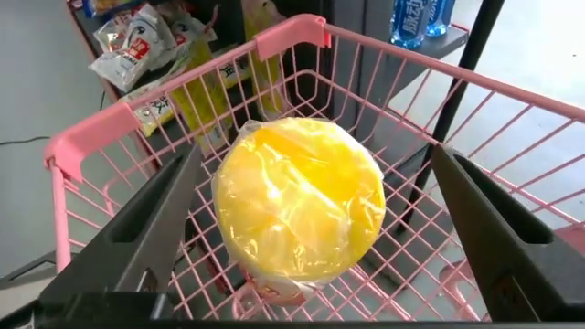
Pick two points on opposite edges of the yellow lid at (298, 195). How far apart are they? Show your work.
Actual size: about 6.9 cm
Opposite edges: (298, 118), (298, 280)
Apparent size = 280 - 118 = 162 px
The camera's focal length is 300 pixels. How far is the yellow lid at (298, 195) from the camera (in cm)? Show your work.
Depth = focal length * actual size / apparent size = 300 * 6.9 / 162 = 12.8 cm
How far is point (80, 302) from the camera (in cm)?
6.0
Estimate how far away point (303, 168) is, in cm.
12.5
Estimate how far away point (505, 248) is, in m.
0.07
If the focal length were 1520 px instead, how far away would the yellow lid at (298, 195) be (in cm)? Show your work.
Depth = focal length * actual size / apparent size = 1520 * 6.9 / 162 = 64.7 cm
